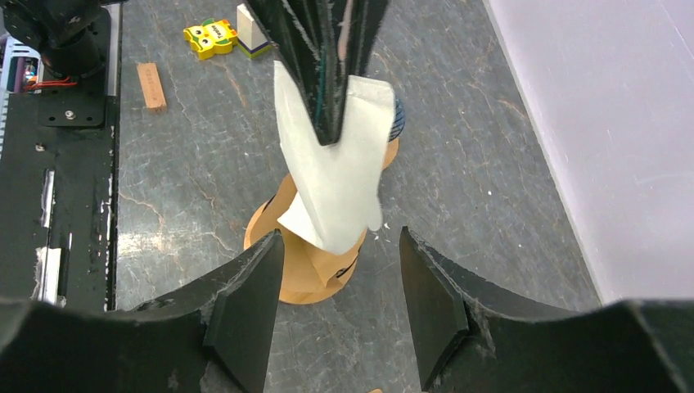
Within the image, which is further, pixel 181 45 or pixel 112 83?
pixel 181 45

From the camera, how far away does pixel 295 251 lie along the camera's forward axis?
32.4 cm

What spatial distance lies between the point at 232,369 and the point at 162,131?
1.566ft

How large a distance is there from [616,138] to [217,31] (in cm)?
65.8

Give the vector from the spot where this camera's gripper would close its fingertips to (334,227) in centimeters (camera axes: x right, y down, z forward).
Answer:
(-0.4, -0.2, 2.9)

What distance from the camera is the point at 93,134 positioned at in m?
0.454

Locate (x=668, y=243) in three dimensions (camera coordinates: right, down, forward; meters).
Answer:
(0.470, 0.067, 0.510)

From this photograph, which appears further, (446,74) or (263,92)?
(446,74)

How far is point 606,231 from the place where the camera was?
1.936ft

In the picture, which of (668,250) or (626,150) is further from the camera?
(626,150)

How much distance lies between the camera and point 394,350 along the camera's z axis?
46.3cm

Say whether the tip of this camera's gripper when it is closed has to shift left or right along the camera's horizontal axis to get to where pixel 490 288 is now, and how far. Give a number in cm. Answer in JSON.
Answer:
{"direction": "right", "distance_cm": 3.8}

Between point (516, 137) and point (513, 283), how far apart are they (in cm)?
27.5

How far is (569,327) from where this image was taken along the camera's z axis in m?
0.043

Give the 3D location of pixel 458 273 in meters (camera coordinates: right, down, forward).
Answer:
(0.031, 0.021, 0.098)

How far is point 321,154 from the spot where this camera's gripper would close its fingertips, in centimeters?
4.2

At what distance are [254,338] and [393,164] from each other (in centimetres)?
48.4

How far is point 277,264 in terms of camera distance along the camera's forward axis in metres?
0.134

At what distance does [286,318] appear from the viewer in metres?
0.441

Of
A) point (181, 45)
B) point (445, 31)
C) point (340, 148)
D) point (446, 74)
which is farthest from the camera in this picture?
point (445, 31)

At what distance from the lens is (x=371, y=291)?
1.584 feet

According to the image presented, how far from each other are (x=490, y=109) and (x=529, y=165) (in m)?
0.128

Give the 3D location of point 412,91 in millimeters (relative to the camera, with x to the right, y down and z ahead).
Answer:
(119, -190, 630)

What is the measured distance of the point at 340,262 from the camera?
0.974ft

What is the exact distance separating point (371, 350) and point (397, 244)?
150mm

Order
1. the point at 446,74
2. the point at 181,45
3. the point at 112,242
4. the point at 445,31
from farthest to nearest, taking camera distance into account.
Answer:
the point at 445,31 > the point at 446,74 > the point at 181,45 > the point at 112,242

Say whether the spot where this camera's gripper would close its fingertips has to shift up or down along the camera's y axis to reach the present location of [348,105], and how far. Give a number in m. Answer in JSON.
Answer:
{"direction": "up", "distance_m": 0.054}
